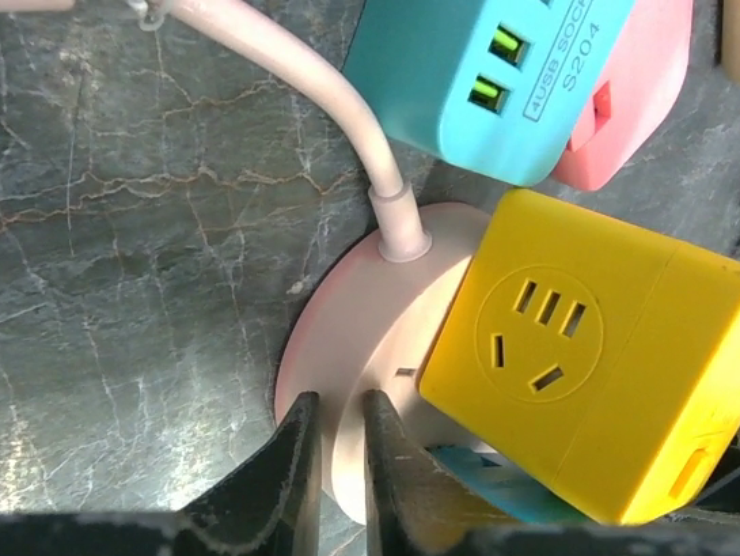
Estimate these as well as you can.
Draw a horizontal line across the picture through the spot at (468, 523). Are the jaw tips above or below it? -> above
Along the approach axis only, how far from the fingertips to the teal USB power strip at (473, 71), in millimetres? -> 27
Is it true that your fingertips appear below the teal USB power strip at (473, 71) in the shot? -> yes
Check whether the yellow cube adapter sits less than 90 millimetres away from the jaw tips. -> yes
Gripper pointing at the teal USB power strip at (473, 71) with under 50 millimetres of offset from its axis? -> no
